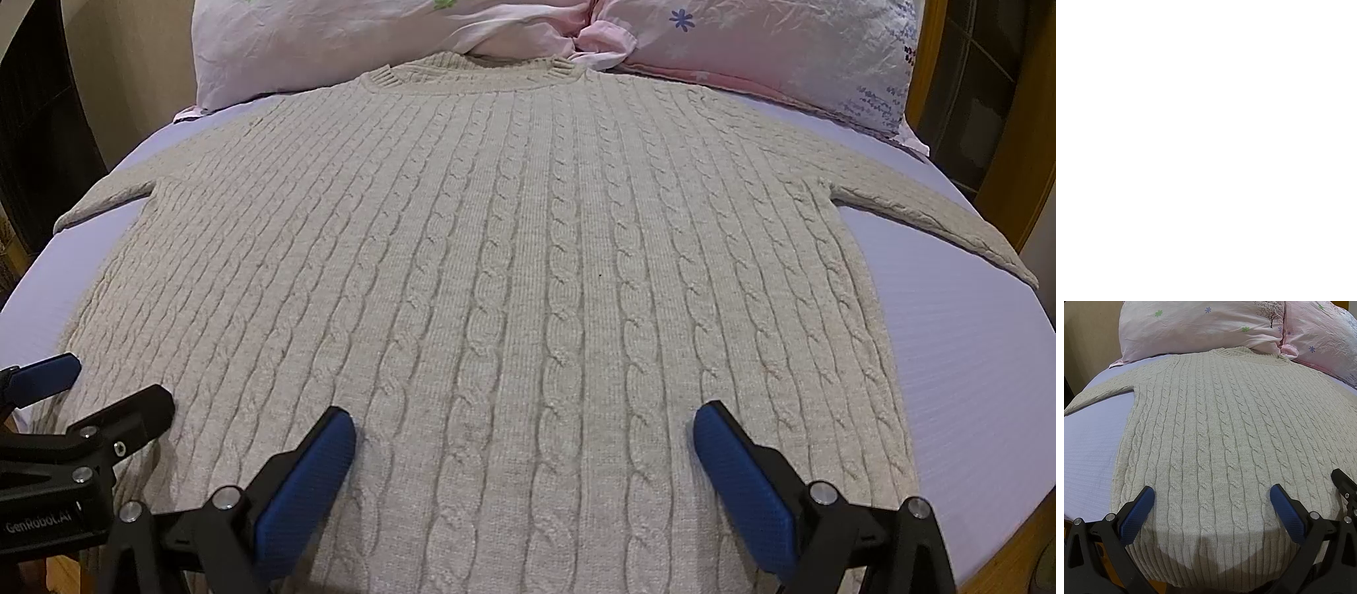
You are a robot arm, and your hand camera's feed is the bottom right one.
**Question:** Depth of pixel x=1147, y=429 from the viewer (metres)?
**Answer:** 0.162 m from the camera.

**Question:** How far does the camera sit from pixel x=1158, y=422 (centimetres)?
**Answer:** Depth: 16.8 cm.

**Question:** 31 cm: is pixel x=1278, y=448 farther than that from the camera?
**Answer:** no

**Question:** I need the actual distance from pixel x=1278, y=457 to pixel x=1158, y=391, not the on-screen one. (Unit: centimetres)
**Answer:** Close to 21.0 cm.

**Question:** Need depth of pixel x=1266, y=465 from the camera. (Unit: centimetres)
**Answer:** Close to 13.2 cm.

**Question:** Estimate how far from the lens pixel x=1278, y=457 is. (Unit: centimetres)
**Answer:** Maybe 13.7 cm.

